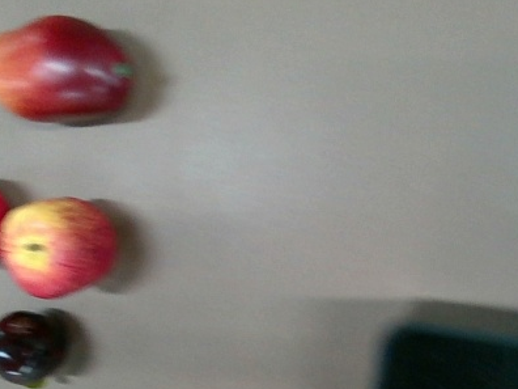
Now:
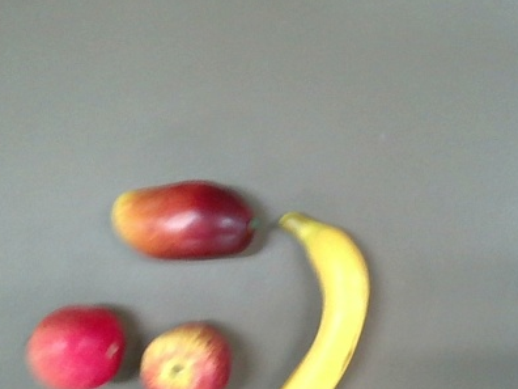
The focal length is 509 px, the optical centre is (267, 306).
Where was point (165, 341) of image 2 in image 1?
[18, 214]
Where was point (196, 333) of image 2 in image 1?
[57, 206]
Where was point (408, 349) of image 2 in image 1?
[322, 238]
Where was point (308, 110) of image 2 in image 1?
out of view
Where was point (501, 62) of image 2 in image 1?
out of view
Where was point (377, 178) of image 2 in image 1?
[288, 9]
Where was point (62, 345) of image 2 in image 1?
out of view
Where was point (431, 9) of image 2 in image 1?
out of view
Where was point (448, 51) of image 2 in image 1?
out of view
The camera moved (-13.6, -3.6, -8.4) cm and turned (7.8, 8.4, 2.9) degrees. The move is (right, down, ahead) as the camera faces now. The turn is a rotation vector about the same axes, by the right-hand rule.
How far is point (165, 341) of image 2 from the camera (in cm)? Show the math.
Same point in image 1: (18, 214)
Lens distortion: small
Corrected for the turn = (18, 214) rotated by (-7.8, -8.4, -2.9) degrees = (-81, 295)
Disparity in x = -81 - 165 = -246 px
Pixels from centre = -81 - 267 = -348 px
Depth = (focal length * move right - pixels from centre * move ahead) / disparity = (509 * (-13.6) - (-348) * (-8.4)) / (-246) = (-6922.4 - 2923.2) / (-246) = -9845.6 / (-246) = 40.0 cm
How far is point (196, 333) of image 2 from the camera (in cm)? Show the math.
Same point in image 1: (57, 206)
Lens distortion: small
Corrected for the turn = (57, 206) rotated by (-7.8, -8.4, -2.9) degrees = (-36, 285)
Disparity in x = -36 - 196 = -232 px
Pixels from centre = -36 - 267 = -303 px
Depth = (focal length * move right - pixels from centre * move ahead) / disparity = (509 * (-13.6) - (-303) * (-8.4)) / (-232) = (-6922.4 - 2545.2) / (-232) = -9467.6 / (-232) = 40.8 cm
